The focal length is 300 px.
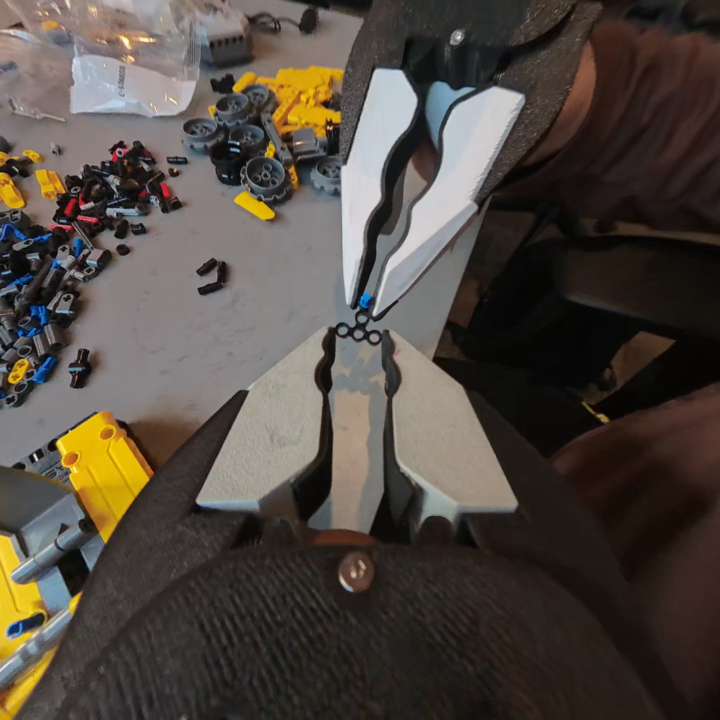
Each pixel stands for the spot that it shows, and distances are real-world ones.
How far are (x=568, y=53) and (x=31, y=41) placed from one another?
47.8 centimetres

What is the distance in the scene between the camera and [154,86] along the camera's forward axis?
28.8cm

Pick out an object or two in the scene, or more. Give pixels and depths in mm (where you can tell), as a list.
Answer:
- plastic bag (128, 78): 281 mm
- small black T-shaped beam (357, 329)
- blue pin (365, 300): 147 mm

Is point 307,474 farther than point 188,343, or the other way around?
point 188,343

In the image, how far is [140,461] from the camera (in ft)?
0.451

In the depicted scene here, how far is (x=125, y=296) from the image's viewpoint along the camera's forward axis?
20.9 centimetres

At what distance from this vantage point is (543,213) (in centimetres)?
99.0

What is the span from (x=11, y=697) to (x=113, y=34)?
0.482m

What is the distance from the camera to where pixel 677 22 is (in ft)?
1.713

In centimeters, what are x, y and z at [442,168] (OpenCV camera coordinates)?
(3.4, -8.0, 12.6)

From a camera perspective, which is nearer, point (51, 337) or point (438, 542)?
point (438, 542)

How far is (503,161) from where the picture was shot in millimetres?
118

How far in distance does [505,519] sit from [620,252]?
0.283m

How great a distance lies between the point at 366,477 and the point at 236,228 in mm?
211

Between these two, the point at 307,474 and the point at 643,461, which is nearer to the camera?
the point at 307,474

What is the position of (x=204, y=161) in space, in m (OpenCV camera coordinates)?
(-0.140, -0.179, 0.272)

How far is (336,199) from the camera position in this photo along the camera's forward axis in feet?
0.847

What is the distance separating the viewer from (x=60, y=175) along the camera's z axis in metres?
0.257
